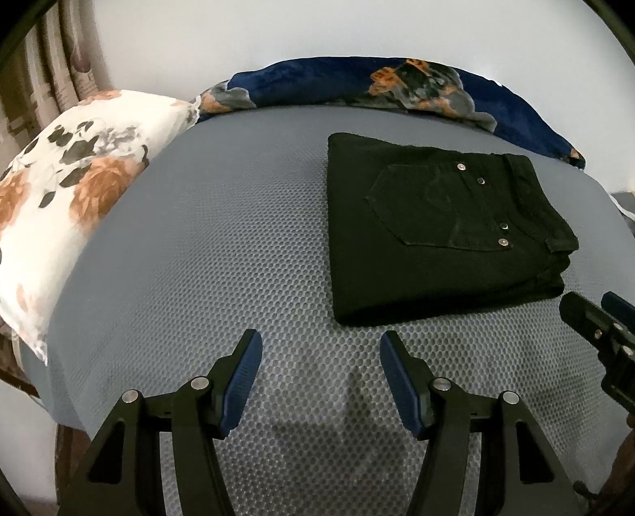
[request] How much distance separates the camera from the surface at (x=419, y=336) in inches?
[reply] approximately 6.8 inches
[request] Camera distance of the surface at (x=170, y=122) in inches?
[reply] approximately 16.6 inches
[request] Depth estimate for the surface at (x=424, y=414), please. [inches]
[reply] approximately 2.5 inches
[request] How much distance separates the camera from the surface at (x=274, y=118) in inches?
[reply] approximately 17.2 inches
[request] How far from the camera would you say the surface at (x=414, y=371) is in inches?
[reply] approximately 3.2 inches
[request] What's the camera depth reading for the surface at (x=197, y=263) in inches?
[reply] approximately 9.0 inches
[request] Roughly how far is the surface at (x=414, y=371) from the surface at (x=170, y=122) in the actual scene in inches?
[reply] approximately 23.6 inches
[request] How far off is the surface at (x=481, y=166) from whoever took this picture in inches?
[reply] approximately 9.2 inches
